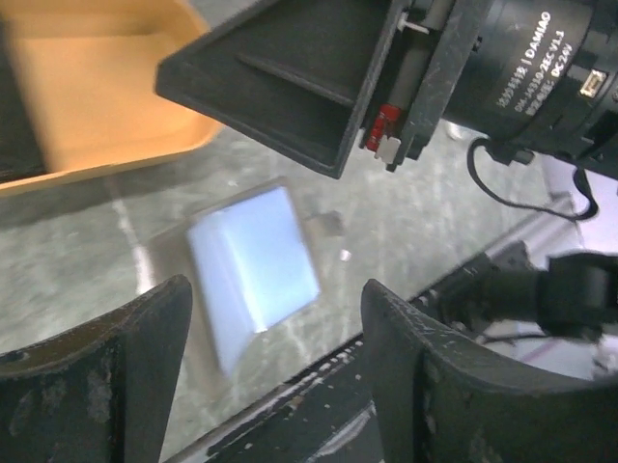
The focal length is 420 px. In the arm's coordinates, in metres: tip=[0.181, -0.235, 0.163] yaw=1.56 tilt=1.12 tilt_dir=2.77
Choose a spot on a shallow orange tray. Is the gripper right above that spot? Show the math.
Shallow orange tray: pixel (90, 45)
Going straight down, the gripper lands at: (142, 280)
Error right in the picture ≈ -0.043 m
Error up in the picture ≈ 0.147 m
Picture right, in the arm's axes = (cos(yaw), sin(yaw)) = (cos(1.56), sin(1.56)) = (0.011, 1.000)
Picture up, in the arm's axes = (-sin(yaw), cos(yaw)) = (-1.000, 0.011)
Move = error right * picture right + error up * picture up = -0.043 * (0.011, 1.000) + 0.147 * (-1.000, 0.011) = (-0.147, -0.041) m
Target = tip + move = (0.181, -0.235) + (-0.147, -0.041) = (0.034, -0.276) m
Length of the move = sqrt((-0.147)^2 + (-0.041)^2) = 0.153 m
Lined up (within 0.02 m)? 0.153 >= 0.02, so no
